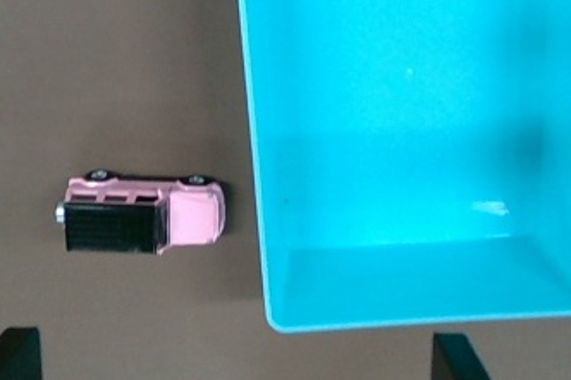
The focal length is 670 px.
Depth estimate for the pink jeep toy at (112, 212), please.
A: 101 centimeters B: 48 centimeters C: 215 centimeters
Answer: B
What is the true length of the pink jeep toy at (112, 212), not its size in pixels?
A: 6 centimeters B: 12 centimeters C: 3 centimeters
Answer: B
